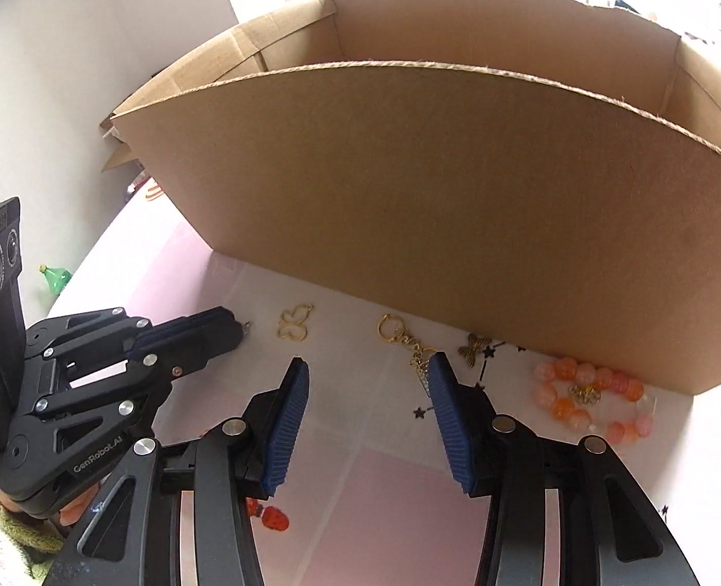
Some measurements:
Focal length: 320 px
How far away from the viewer does the small bronze bow at (x=471, y=348) sit (cm)? Tell me briefly.
14.1 cm or so.

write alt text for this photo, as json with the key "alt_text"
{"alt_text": "black robot grippers over a pink and white surface with small jewelry pieces in front of an open cardboard box"}

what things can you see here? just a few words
cardboard box, bead bracelet, gold trinkets, black grippers

How far would I have to move to get from the big open cardboard box at (x=466, y=218) to the surface at (x=466, y=362) in a straight line (cm)? Tell me briefly.
7.8 cm or so.

From this vantage point, how far off is the surface at (x=465, y=171) (cm)? Tell me briefly.
About 7.1 cm from the camera.

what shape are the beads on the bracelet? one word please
round

Depth to the big open cardboard box at (x=466, y=218), please. I need it in cm. Answer in a sentence.
It's about 8.5 cm away.

